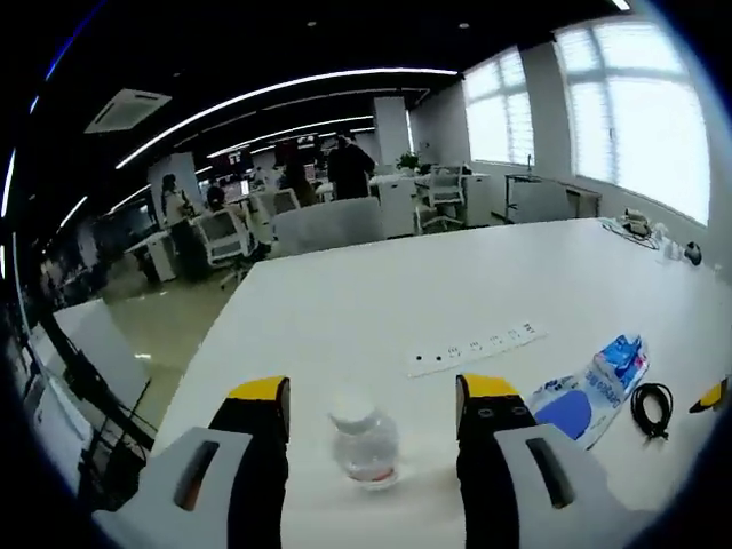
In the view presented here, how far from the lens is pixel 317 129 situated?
4.961 metres

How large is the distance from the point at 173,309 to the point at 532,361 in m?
3.398

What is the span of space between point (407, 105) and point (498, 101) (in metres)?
3.430

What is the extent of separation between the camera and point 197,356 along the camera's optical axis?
0.412 m

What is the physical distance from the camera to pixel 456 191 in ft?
9.843

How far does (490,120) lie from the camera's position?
9.892 feet

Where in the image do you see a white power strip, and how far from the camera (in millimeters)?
(471, 347), 382 millimeters

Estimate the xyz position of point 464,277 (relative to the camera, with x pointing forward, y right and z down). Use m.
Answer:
(0.594, 0.237, 0.014)

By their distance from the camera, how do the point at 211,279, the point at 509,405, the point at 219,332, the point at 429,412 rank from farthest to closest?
the point at 211,279 → the point at 219,332 → the point at 429,412 → the point at 509,405

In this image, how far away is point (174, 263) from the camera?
9.369 feet

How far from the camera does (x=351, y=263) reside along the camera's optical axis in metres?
0.756

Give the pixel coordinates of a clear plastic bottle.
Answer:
[364, 447]

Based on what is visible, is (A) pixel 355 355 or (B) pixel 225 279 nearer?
(A) pixel 355 355

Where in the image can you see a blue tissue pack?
(623, 357)

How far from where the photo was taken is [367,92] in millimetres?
4465

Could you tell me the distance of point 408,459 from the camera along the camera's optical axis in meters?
0.226

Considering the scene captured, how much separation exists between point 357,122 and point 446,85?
7.786 ft

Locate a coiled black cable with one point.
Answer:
(652, 408)

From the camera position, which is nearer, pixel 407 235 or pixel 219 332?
pixel 219 332

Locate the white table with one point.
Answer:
[378,297]

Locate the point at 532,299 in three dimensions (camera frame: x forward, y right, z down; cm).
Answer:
(46.6, 36.5, 6.2)

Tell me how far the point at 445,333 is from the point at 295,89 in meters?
5.273
